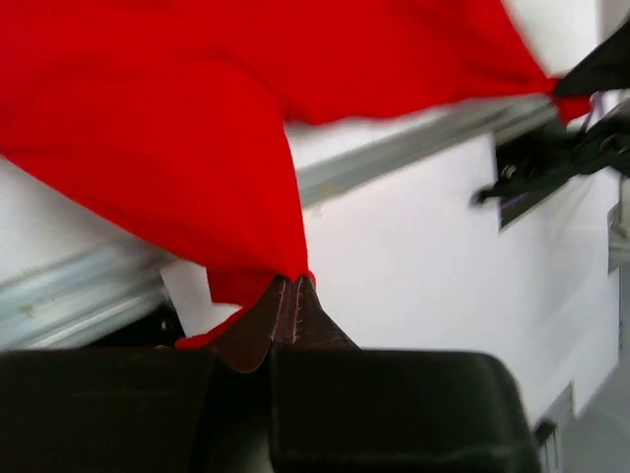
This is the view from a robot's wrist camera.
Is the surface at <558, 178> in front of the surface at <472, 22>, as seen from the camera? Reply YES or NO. NO
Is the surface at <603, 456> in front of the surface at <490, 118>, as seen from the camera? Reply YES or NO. NO
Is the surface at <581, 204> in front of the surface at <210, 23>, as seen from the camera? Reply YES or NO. NO
